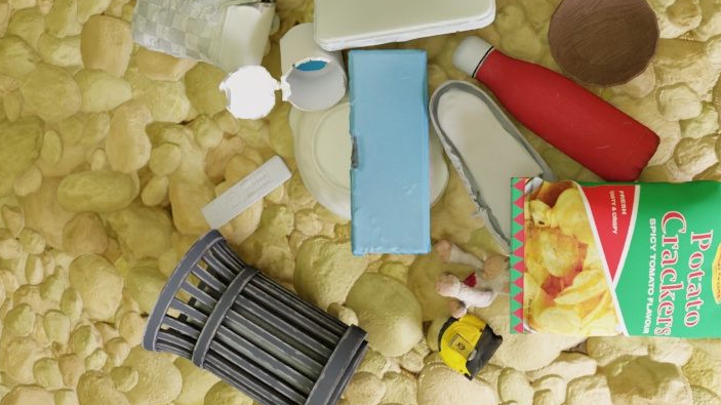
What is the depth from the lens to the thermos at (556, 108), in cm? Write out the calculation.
Opposite edges: (457, 46), (646, 166)
Real size across the line of sight ≈ 24.9 cm
Size in the image = sqrt((646 - 457)^2 + (166 - 46)^2) = 224 px
Focal length ≈ 940 px
Distance = focal length * real size / size in the image = 940 * 24.9 / 224 = 104.5 cm
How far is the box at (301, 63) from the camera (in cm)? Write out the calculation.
Opposite edges: (245, 119), (336, 52)
Real size across the line of sight ≈ 13.5 cm
Size in the image = sqrt((336 - 245)^2 + (119 - 52)^2) = 113 px
Distance = focal length * real size / size in the image = 940 * 13.5 / 113 = 112.3 cm
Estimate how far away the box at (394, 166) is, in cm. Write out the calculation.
Opposite edges: (389, 50), (393, 254)
Real size across the line of sight ≈ 23.3 cm
Size in the image = sqrt((393 - 389)^2 + (254 - 50)^2) = 204 px
Distance = focal length * real size / size in the image = 940 * 23.3 / 204 = 107.4 cm
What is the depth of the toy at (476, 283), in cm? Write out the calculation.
Opposite edges: (453, 243), (453, 316)
Real size across the line of sight ≈ 8.4 cm
Size in the image = 316 - 243 = 73 px
Distance = focal length * real size / size in the image = 940 * 8.4 / 73 = 108.2 cm
